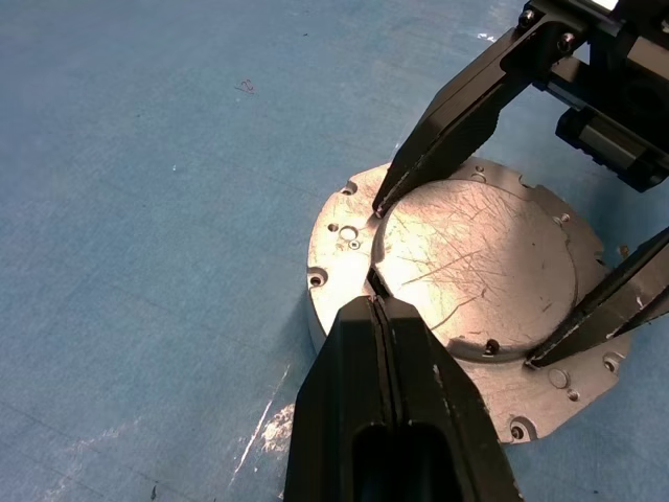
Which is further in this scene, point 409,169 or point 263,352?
point 263,352

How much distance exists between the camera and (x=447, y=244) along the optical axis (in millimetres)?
115

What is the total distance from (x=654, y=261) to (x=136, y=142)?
0.210 meters

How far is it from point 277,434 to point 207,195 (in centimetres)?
10.7

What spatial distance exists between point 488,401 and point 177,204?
14.8cm

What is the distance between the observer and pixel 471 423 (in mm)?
62

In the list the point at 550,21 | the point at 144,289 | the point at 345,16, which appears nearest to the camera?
the point at 550,21

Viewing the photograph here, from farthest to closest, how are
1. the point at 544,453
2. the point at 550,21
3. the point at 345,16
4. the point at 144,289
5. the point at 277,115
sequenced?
1. the point at 345,16
2. the point at 277,115
3. the point at 144,289
4. the point at 544,453
5. the point at 550,21

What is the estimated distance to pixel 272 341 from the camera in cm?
15.9

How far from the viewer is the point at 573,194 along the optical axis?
0.204m

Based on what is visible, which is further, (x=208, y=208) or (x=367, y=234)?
(x=208, y=208)

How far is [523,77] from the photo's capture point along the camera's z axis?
0.129m

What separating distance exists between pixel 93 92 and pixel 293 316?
6.39 inches

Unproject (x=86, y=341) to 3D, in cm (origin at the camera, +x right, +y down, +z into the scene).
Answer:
(-9.3, 3.3, 15.2)

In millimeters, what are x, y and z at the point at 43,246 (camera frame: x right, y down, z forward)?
(-121, -3, 169)

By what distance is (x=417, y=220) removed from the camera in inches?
4.66

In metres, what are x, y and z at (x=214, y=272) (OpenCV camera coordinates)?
(-0.050, 0.008, 0.171)

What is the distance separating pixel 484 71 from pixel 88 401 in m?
0.169

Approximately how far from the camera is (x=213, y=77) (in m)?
0.225

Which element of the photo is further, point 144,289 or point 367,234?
point 144,289

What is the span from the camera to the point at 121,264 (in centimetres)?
16.8

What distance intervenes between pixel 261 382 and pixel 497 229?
0.317ft

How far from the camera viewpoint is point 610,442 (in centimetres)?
14.6
